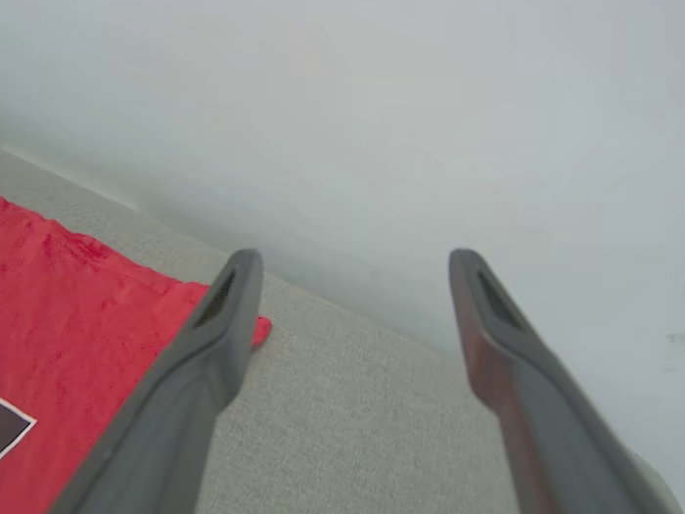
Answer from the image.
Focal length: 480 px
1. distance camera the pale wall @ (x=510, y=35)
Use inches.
Somewhere near 16.1in.
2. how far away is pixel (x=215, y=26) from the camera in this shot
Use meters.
The camera is 0.497m from pixel (x=215, y=26).
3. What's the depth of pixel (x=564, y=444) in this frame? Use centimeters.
It's roughly 6.7cm from the lens.
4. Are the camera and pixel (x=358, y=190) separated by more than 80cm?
nope
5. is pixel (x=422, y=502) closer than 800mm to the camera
yep
